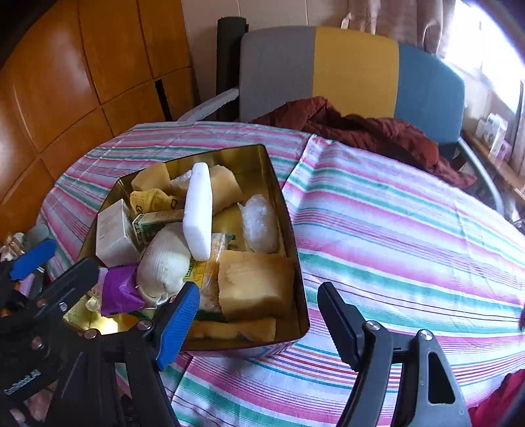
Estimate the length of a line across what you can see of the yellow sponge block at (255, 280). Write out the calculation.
Real span ≈ 6.4 cm
Opposite edges: (254, 319), (257, 251)
Span in pixels = √((257 - 254)² + (319 - 251)²) = 68 px
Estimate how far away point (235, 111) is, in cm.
94.2
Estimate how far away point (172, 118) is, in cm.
106.3
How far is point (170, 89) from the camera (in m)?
0.94
